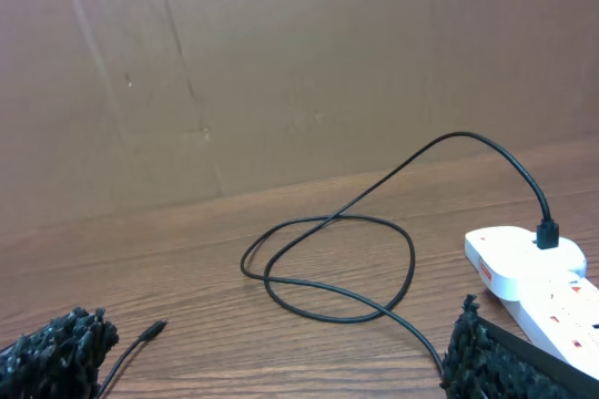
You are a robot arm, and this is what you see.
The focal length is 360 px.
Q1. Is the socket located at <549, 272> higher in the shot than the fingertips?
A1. Yes.

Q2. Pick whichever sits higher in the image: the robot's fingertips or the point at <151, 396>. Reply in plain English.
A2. The robot's fingertips are higher in the image.

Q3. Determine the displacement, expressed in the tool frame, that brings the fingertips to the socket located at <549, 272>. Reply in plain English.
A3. It's 8.0 inches right, 3.6 inches down and 6.0 inches forward.

